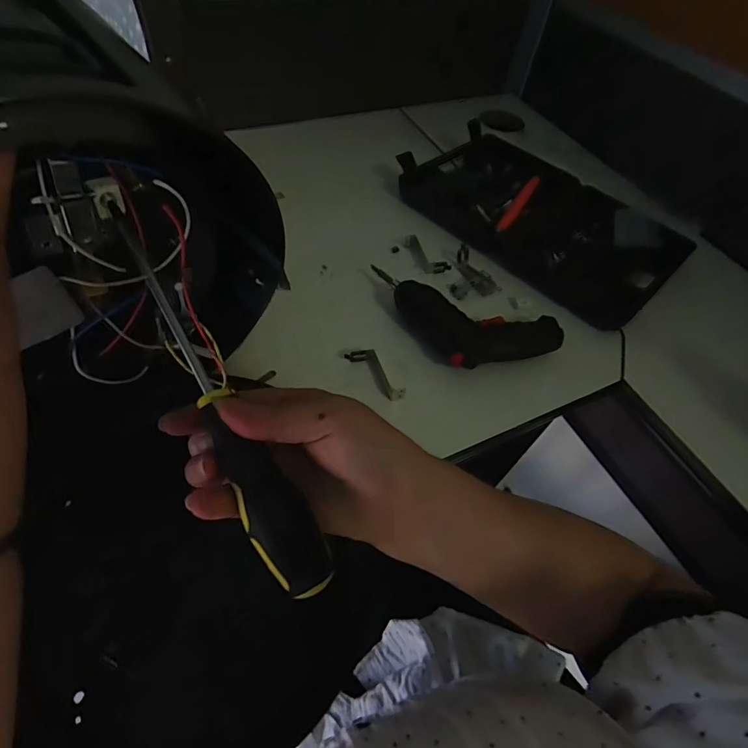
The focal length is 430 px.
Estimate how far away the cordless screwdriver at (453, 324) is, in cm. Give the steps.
Edges: (371, 268), (557, 322)
True size across the line of sight ~ 20.6 cm
Apparent size = sqrt((557 - 371)**2 + (322 - 268)**2) = 194 px
Depth = focal length * true size / apparent size = 430 * 20.6 / 194 = 45.7 cm
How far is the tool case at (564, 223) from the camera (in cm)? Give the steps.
Edges: (399, 154), (653, 297)
True size across the line of sight ~ 38.0 cm
Apparent size = sqrt((653 - 399)**2 + (297 - 154)**2) = 291 px
Depth = focal length * true size / apparent size = 430 * 38.0 / 291 = 56.2 cm
